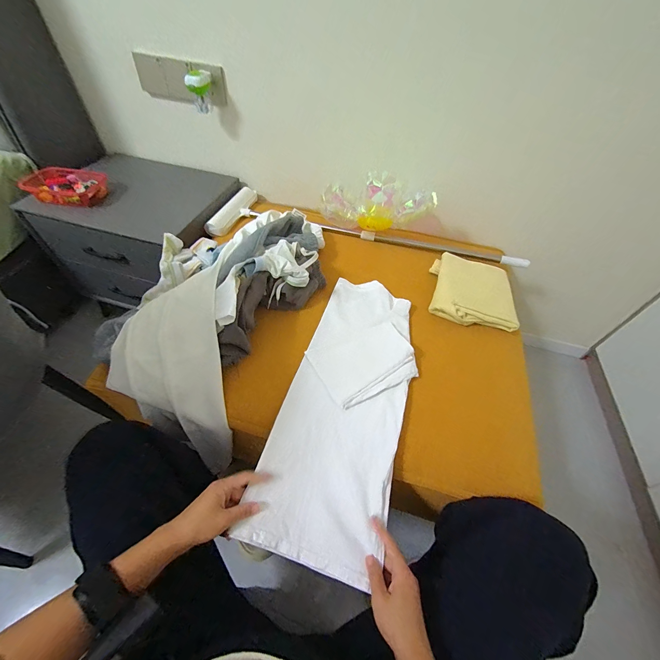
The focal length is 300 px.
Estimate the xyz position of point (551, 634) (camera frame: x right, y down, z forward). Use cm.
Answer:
(27.2, 37.3, 37.0)

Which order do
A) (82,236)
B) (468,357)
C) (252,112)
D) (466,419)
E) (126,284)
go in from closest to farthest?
(466,419) < (468,357) < (82,236) < (126,284) < (252,112)

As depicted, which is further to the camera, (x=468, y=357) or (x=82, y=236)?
(x=82, y=236)

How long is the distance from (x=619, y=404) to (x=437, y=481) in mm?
848

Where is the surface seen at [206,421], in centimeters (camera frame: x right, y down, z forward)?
(-23.1, 17.0, 56.4)

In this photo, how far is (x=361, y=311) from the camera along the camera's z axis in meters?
0.685

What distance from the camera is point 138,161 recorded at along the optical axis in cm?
106.2

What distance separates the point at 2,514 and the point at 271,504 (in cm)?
72.5

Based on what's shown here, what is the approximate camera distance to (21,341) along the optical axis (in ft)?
2.049

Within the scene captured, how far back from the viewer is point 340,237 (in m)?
0.860

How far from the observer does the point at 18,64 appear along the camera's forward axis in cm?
76.1

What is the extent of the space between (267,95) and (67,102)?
597mm

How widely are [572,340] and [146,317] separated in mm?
1293

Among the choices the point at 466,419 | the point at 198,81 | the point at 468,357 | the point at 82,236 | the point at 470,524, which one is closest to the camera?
the point at 470,524

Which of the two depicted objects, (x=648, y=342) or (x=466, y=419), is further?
(x=648, y=342)

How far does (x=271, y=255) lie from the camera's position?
63.4 centimetres

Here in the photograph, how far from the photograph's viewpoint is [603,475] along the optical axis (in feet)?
2.884

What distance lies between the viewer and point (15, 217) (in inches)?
32.23

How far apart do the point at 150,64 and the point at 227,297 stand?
753 mm

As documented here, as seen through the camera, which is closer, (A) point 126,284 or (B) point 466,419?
(B) point 466,419

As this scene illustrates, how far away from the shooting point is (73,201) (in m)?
0.795

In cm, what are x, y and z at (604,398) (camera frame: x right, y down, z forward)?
(92.9, 23.1, 102.3)

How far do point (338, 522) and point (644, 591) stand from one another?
2.863 feet
